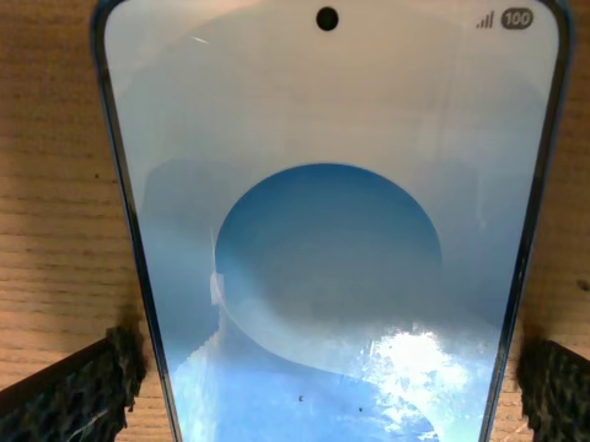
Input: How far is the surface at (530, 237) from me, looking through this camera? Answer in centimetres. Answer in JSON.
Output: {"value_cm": 7.0}
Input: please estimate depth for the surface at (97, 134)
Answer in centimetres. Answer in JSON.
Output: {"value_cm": 8.0}
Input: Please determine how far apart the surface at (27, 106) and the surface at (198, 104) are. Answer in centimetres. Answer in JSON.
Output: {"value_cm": 3.6}
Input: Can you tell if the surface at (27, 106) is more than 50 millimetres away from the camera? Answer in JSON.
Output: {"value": true}
